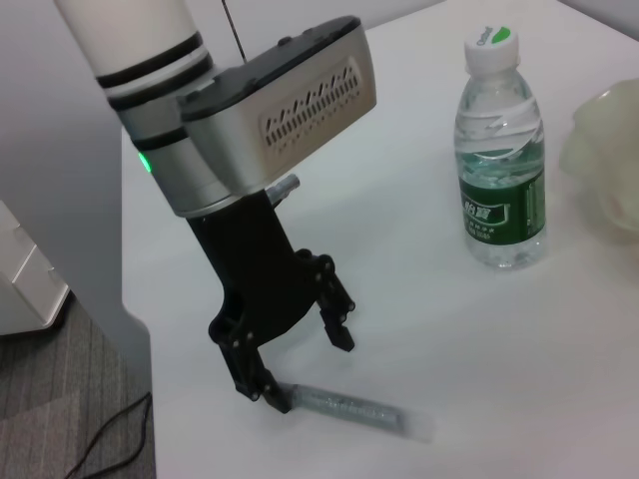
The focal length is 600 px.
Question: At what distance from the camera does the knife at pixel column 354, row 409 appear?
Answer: about 398 millimetres

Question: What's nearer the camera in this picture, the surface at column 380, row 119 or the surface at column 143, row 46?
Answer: the surface at column 143, row 46

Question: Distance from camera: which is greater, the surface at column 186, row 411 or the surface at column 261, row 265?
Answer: the surface at column 186, row 411

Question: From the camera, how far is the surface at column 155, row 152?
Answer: about 303 millimetres

